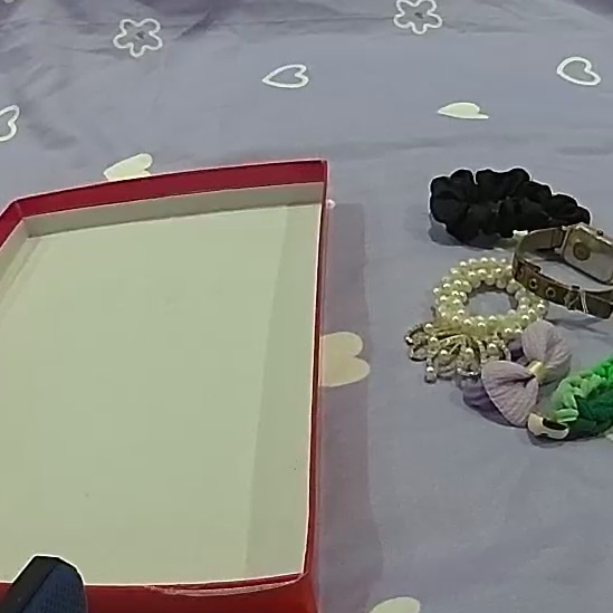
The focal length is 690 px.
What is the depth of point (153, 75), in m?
0.51
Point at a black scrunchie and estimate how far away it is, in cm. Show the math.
Location: (503, 199)
Endpoints: (429, 209), (582, 206)
Span in the image = sqrt((582 - 429)**2 + (209 - 206)**2) = 153 px
Physical span ~ 8.6 cm
Depth = focal length * physical span / span in the image = 690 * 8.6 / 153 = 38.8 cm
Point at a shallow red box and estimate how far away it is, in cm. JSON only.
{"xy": [290, 601], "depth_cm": 19.2}
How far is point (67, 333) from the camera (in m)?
0.34
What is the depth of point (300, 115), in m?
0.48
